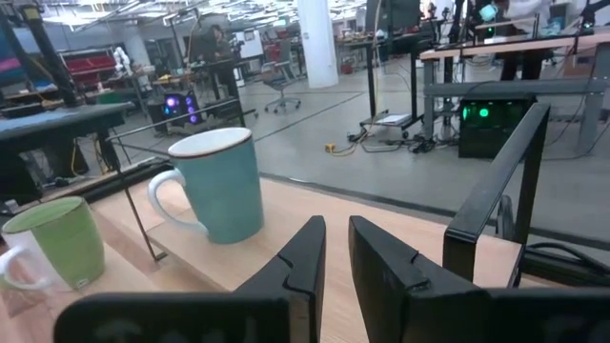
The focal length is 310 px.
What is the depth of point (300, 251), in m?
0.08
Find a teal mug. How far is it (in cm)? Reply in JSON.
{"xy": [214, 171], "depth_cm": 33.6}
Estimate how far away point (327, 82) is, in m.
4.93
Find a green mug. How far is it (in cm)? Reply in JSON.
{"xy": [51, 237], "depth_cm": 35.5}
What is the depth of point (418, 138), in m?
2.91
